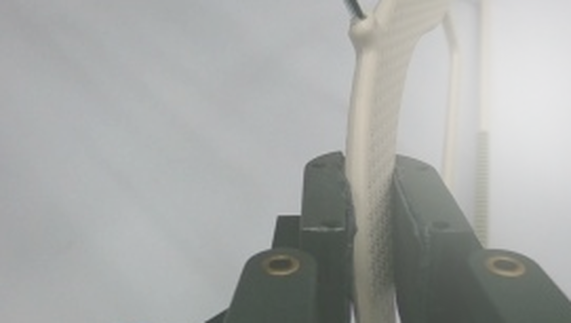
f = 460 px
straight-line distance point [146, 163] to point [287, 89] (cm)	7.9
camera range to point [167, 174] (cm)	20.9
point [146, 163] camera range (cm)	21.3
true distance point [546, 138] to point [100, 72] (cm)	23.2
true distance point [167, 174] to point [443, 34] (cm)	17.8
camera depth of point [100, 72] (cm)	24.5
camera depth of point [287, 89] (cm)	24.0
